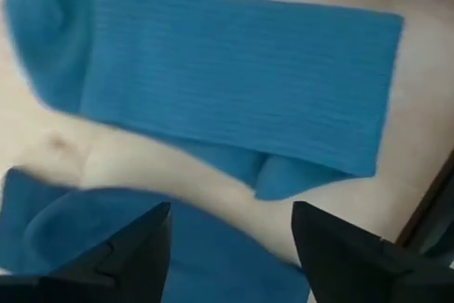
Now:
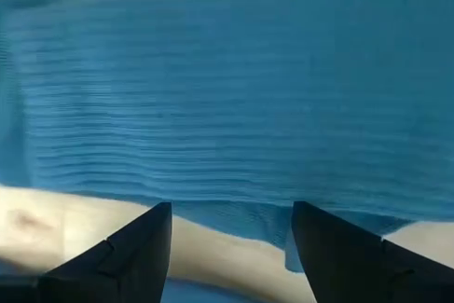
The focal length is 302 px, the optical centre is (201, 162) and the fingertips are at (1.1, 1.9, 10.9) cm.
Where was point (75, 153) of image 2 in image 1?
[118, 93]
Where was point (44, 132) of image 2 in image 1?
[100, 74]
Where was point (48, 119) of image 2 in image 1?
[105, 64]
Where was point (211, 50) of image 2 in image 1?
[231, 37]
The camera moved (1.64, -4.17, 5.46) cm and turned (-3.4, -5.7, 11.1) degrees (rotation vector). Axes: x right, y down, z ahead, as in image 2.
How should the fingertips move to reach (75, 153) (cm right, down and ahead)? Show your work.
In image 1: (118, 93)
Lens distortion: small
Without the rotation = (118, 93) rotated by (3.4, 5.7, -11.1) degrees = (135, 90)
Parallax in y = 90 - 153 = -63 px
Pixels from centre = 90 - 162 = -72 px
Depth = (focal length * move down - pixels from centre * move ahead) / parallax = (302 * (-4.17) - (-72) * 5.46) / (-63) = (-1259.34 - (-393.12)) / (-63) = -866.22 / (-63) = 13.7 cm
Right of the camera = (x - centre x) * depth / focal length = (75 - 201) * 13.7 / 302 = -5.7 cm
Down from the camera = (y - centre y) * depth / focal length = (153 - 162) * 13.7 / 302 = -0.4 cm
From the fingertips = (right, down, depth) - fingertips = (-5.7, -0.4, 13.7) - (1.1, 1.9, 10.9) = (-6.8, -2.3, 2.8) cm
Would closing now pinch that exact spot? no
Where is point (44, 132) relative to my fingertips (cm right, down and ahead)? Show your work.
In image 1: (100, 74)
Lens distortion: small
Without the rotation = (100, 74) rotated by (3.4, 5.7, -11.1) degrees = (114, 75)
Parallax in x = 114 - 44 = 70 px
Pixels from centre = 114 - 201 = -87 px
Depth = (focal length * move right - pixels from centre * move ahead) / parallax = (302 * 1.64 - (-87) * 5.46) / 70 = (495.28 - (-475.02)) / 70 = 970.3 / 70 = 13.9 cm
Right of the camera = (x - centre x) * depth / focal length = (44 - 201) * 13.9 / 302 = -7.2 cm
Down from the camera = (y - centre y) * depth / focal length = (132 - 162) * 13.9 / 302 = -1.4 cm
From the fingertips = (right, down, depth) - fingertips = (-7.2, -1.4, 13.9) - (1.1, 1.9, 10.9) = (-8.3, -3.3, 3.0) cm
Would closing now pinch that exact spot? no
